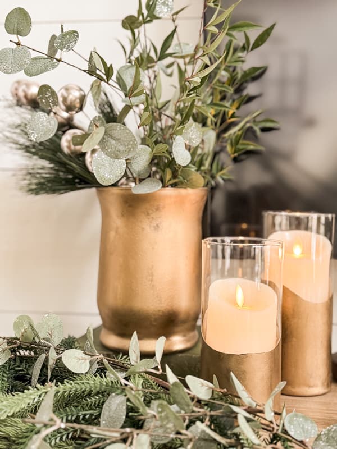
required jaw opening for the large gold vase at [150, 266]: 11.4 cm
the candle holder rim at [242, 241] to the flameless pillar candle at [241, 316] straight line: 10.3 cm
gripper opening for the gold ornament ball at [71, 98]: 3.4 cm
bigger one among the tall gold dipped candle holder at [242, 313] and the candle holder rim at [242, 241]: the tall gold dipped candle holder
the tall gold dipped candle holder at [242, 313] physical width: 7.5 cm
true width of the flameless pillar candle at [241, 316]: 7.1 cm
